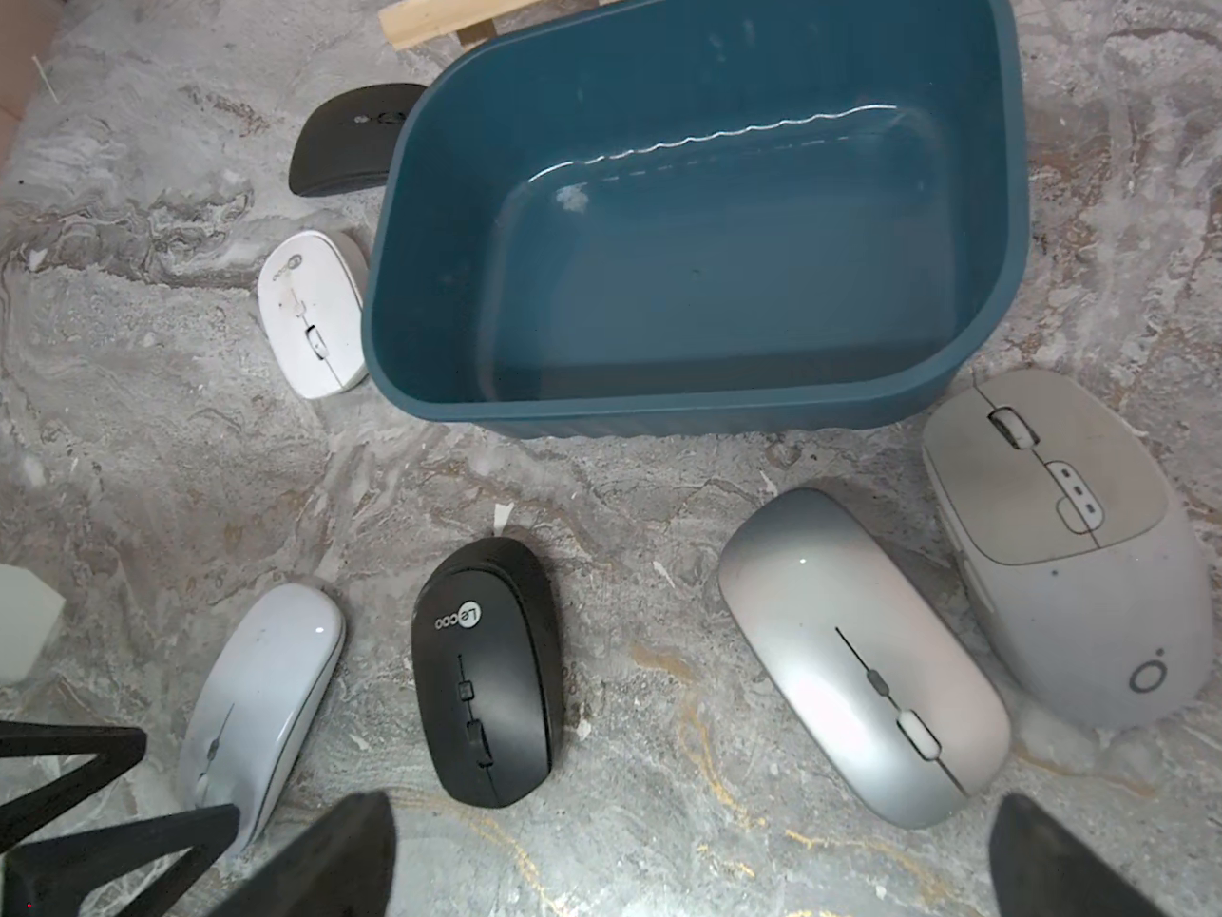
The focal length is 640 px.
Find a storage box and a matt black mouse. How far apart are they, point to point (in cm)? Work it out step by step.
Storage box: pixel (662, 416), depth ≈ 22.7 cm
Matt black mouse: pixel (486, 673), depth ≈ 24.9 cm
Gap in the image plane ≈ 11.5 cm
Depth gap = 24.9 − 22.7 = 2.2 cm
Distance = √(gap in the image plane² + depth gap²) = √(11.5² + 2.2²) = 11.7 cm
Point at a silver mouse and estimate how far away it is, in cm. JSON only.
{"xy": [862, 663], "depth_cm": 21.2}
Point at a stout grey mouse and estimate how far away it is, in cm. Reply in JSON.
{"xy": [1071, 544], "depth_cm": 18.8}
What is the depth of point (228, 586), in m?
0.342
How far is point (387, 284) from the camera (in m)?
0.270
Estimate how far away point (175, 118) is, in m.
0.480
